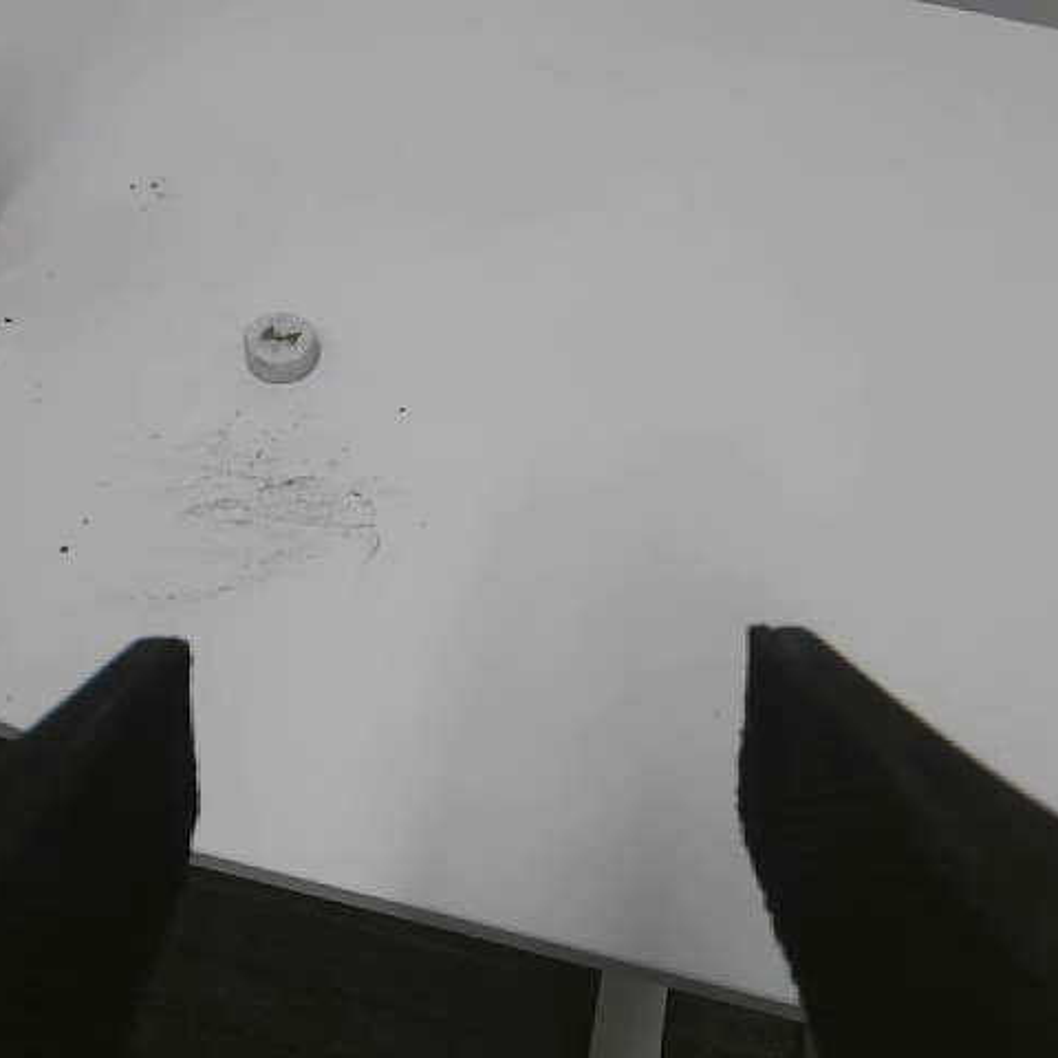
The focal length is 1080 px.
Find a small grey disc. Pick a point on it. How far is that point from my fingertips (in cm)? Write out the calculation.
Where the fingertips would meet: at (477, 715), depth ≈ 12.1 cm
Small grey disc: at (281, 344), depth ≈ 44.6 cm
Ahead = object depth − fingertip depth = 44.6 − 12.1 = 32.5 cm
Right of the fingertips ≈ -8.4 cm
Down from the fingertips ≈ -8.5 cm
Distance = √(ahead² + right² + down²) = √(32.5² + (-8.4)² + (-8.5)²) = 34.6 cm
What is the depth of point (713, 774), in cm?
36.7
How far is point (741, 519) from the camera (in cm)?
42.9
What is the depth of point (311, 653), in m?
0.379
